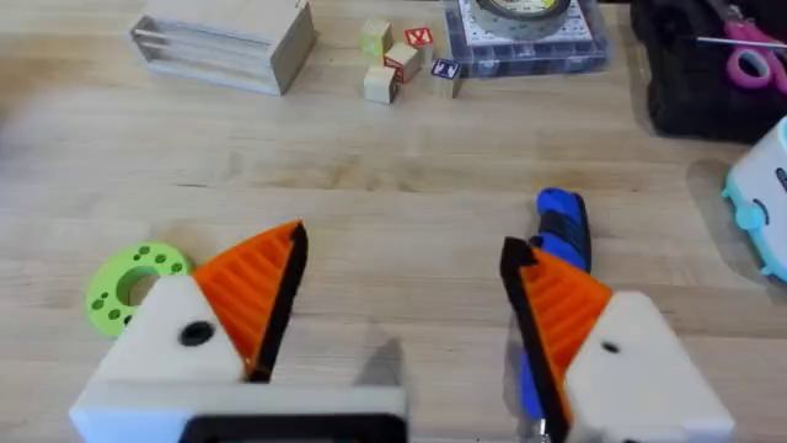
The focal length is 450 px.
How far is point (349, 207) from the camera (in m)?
0.453
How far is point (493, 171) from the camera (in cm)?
47.3
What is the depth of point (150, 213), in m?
0.452
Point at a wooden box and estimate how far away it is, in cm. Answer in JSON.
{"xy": [236, 43], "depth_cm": 52.0}
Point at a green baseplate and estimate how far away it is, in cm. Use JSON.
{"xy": [149, 259], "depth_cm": 40.6}
